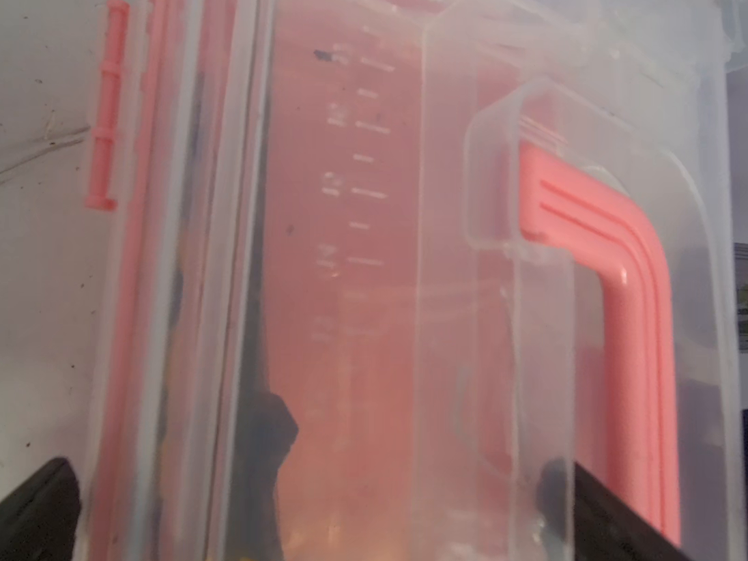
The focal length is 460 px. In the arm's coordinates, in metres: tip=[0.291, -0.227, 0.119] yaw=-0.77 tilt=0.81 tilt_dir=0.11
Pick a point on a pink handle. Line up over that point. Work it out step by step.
Pink handle: at (577, 216)
Spot straight below the gripper: (169, 393)
Error right in the image ≈ 0.043 m
Error up in the image ≈ 0.052 m
Image right, in the arm's axes = (cos(yaw), sin(yaw)) = (cos(-0.77), sin(-0.77)) = (0.718, -0.696)
Image up, in the arm's axes = (-sin(yaw), cos(yaw)) = (0.696, 0.718)
Move = error right × image right + error up × image up = 0.043 × (0.718, -0.696) + 0.052 × (0.696, 0.718) = (0.067, 0.007) m
Goal = tip + move = (0.291, -0.227) + (0.067, 0.007) = (0.358, -0.220) m
Distance to move = √(0.067² + 0.007²) = 0.067 m
Lined up already (within 0.02 m)? 0.067 ≥ 0.02, so no
